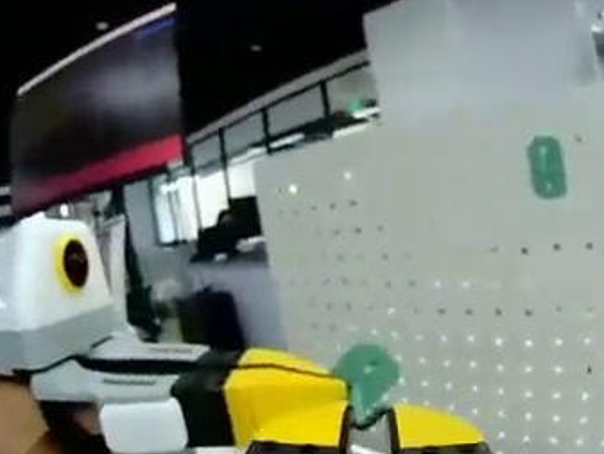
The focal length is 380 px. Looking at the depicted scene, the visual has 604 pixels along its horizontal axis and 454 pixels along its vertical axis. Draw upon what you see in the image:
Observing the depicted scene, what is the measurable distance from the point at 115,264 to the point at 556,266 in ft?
2.74

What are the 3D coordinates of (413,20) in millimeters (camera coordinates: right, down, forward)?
(833, -1672, 2643)

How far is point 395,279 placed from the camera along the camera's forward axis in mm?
337

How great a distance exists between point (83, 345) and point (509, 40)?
2.97 m

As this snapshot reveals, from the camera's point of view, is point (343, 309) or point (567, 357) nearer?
point (567, 357)

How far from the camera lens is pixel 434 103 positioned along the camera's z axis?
2.64 metres

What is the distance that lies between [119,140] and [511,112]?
27.91 inches

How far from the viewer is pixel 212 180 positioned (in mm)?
5519

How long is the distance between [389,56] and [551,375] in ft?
9.92

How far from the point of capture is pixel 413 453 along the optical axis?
0.240ft

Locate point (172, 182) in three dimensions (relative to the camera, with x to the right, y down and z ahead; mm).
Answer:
(-1997, -673, 5584)

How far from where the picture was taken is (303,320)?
43.5cm

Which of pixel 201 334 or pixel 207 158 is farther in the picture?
pixel 207 158

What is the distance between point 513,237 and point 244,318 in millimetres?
2523

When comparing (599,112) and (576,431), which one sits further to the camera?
(576,431)

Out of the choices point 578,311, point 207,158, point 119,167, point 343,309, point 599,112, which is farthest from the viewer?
point 207,158

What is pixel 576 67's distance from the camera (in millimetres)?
1938

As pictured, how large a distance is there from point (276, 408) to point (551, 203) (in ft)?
0.75

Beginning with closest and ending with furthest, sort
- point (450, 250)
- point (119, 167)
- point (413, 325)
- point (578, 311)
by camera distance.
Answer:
point (578, 311), point (450, 250), point (413, 325), point (119, 167)

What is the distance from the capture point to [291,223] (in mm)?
421

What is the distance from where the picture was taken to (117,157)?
70.5 cm

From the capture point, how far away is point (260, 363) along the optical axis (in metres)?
0.15

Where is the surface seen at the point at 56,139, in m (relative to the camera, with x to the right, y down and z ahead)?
(-0.589, -0.200, 0.744)
